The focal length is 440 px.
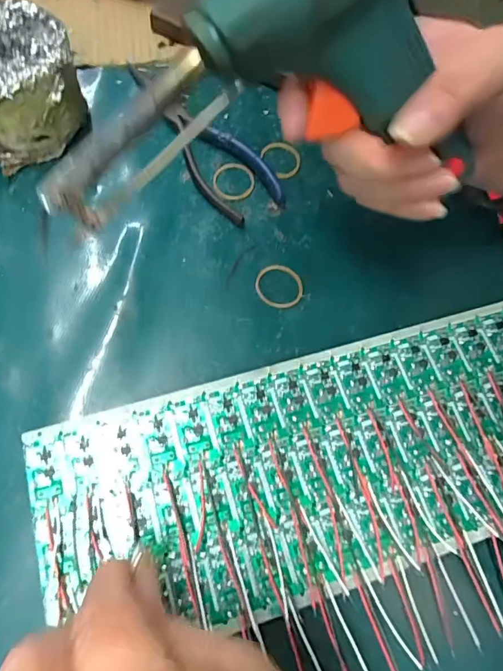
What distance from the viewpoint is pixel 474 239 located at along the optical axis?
32.5cm

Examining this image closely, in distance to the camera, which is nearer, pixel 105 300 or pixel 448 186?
pixel 448 186

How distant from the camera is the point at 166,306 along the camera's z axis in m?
0.268

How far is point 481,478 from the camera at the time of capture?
0.250 m

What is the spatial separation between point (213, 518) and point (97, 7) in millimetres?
388

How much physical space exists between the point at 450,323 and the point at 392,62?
0.511ft

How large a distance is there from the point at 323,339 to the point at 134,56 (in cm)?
26.0

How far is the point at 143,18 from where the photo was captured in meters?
0.341

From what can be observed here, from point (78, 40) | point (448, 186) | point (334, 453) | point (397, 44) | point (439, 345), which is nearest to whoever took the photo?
point (397, 44)

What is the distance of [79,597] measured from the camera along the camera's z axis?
20.4 cm

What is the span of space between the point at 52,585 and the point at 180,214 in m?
0.220

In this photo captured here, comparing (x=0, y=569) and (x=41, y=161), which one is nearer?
(x=0, y=569)

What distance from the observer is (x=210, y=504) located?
0.226 metres

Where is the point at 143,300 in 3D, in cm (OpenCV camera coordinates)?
(-6.6, -2.1, 26.5)

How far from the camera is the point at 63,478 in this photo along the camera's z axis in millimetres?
221

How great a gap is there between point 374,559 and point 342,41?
0.758ft

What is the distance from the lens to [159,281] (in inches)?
10.69

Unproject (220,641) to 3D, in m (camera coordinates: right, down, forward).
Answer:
(-0.010, 0.096, 0.144)

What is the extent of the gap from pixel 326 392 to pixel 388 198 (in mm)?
108

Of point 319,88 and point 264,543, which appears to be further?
point 264,543

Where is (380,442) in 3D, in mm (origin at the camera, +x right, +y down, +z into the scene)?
(69, 57, 249)

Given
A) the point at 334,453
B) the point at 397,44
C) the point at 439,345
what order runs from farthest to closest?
the point at 439,345 > the point at 334,453 > the point at 397,44

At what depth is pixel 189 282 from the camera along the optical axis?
0.904 feet
